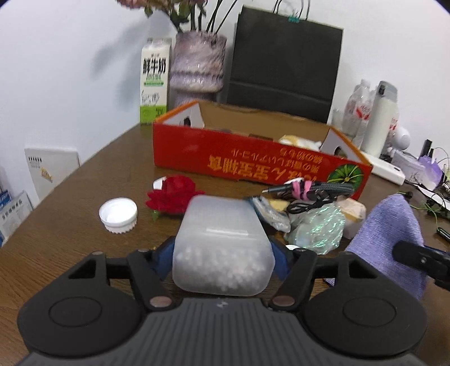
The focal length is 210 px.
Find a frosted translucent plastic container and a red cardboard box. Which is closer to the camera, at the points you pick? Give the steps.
Frosted translucent plastic container: at (222, 252), depth: about 11.9 cm
Red cardboard box: at (227, 141), depth: about 27.0 cm
Comparison: 11.9 < 27.0
Closer to the camera: frosted translucent plastic container
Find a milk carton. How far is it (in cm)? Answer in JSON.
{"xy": [155, 58], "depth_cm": 42.7}
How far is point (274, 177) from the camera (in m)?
0.288
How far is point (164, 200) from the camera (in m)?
0.204
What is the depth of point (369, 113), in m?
0.488
